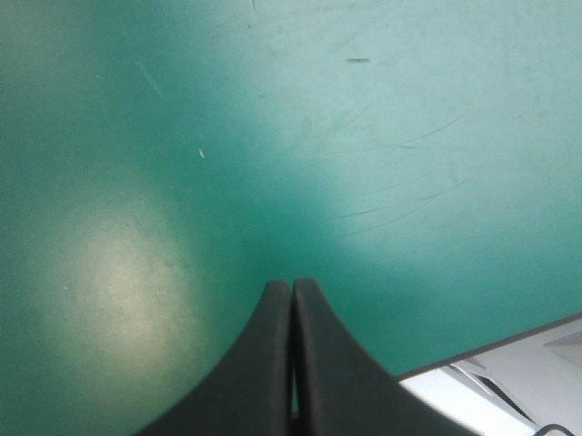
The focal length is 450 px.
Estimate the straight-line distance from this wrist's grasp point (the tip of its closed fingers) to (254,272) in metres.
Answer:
0.073

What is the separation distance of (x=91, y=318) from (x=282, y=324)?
134mm

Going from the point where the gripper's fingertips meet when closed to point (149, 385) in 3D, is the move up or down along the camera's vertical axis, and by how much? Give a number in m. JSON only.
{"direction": "down", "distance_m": 0.050}

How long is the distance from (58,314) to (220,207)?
0.083 metres

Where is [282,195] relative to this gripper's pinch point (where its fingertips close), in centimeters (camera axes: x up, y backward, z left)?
(3.2, -7.0, 0.4)

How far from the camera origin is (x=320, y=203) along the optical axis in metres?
0.190

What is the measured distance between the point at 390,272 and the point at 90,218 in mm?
129

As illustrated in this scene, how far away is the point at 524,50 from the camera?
186mm

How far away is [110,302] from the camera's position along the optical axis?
19.3 centimetres

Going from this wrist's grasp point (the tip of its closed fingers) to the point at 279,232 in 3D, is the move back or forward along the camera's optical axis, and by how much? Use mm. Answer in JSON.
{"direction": "forward", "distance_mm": 71}

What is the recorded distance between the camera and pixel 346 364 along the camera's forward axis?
7.7 centimetres

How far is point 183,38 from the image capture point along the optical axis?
0.190m

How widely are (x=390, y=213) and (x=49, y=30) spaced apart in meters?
0.163

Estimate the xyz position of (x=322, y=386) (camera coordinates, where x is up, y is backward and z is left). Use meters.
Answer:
(-0.030, -0.071, -0.005)

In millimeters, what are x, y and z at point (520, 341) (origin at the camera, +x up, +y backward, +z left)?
(-62, -191, -98)

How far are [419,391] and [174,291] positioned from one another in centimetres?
17.1

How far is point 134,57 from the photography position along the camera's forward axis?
19.0cm

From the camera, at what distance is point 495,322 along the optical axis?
19.0 centimetres

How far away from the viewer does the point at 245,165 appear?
7.50 inches

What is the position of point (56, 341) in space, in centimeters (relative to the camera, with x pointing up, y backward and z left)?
(-6.2, -19.5, 9.9)

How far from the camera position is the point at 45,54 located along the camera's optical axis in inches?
7.53
